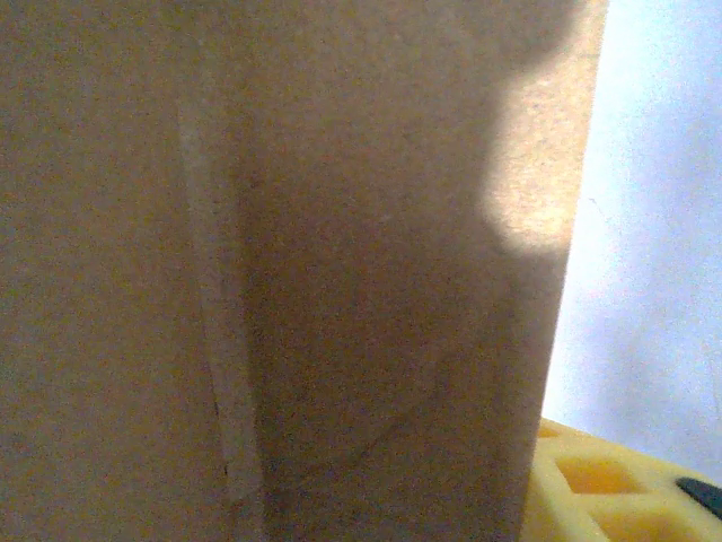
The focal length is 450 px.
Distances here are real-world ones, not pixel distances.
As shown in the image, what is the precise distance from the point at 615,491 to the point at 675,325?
0.202 m

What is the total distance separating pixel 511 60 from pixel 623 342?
254 mm

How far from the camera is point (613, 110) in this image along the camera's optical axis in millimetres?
268

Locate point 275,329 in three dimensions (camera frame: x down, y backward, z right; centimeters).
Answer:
(0.9, -6.5, -1.3)

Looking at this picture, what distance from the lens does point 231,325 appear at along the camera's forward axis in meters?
0.066

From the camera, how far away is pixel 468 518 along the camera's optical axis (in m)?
0.070

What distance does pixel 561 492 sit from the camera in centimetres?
6.0

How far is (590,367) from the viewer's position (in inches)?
11.02

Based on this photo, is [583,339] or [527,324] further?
[583,339]

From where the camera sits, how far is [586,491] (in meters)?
0.070

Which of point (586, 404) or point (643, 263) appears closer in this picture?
point (643, 263)

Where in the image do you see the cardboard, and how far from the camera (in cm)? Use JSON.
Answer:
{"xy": [293, 271], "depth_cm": 6.2}

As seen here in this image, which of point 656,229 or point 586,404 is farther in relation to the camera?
point 586,404

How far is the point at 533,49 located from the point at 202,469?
0.071 metres

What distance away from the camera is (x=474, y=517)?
2.76 inches

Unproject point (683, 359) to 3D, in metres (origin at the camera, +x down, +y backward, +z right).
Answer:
(0.045, -0.222, 0.163)

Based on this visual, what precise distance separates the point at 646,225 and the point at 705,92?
6.9 centimetres

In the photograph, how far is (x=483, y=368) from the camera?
0.212 feet
